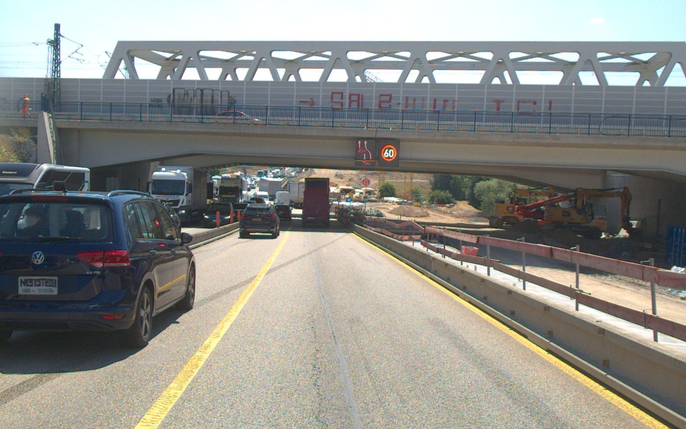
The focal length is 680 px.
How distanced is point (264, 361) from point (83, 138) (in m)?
48.0

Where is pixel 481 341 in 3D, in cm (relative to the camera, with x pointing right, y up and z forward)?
(165, -144, 820)

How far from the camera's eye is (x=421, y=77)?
68354mm

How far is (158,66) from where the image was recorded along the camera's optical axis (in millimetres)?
72271

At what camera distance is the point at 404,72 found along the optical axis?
193 feet

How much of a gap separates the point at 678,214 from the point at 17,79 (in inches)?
2374

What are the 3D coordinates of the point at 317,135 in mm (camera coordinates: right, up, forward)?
(-1681, 5019, 45759)

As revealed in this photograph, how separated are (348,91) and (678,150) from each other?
2642 centimetres

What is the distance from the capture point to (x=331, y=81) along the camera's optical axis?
58.6 m

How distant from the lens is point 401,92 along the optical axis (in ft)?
190

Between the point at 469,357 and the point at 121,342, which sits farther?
the point at 469,357

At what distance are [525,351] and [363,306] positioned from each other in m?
3.58

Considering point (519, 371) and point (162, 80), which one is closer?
point (519, 371)

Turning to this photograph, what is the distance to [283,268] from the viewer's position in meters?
17.3

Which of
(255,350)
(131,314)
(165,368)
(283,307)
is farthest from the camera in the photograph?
(283,307)

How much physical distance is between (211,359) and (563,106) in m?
53.1

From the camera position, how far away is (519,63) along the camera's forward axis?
6655cm

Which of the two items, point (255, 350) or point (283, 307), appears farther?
point (283, 307)

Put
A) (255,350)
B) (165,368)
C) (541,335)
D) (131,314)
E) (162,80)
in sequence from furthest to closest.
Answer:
(162,80) → (541,335) → (255,350) → (131,314) → (165,368)

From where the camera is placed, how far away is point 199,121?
50430 millimetres

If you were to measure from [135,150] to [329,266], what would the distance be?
3552 centimetres

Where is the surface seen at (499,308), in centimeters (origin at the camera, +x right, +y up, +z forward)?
(228, -130, 1002)

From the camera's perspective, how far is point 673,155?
43267 mm
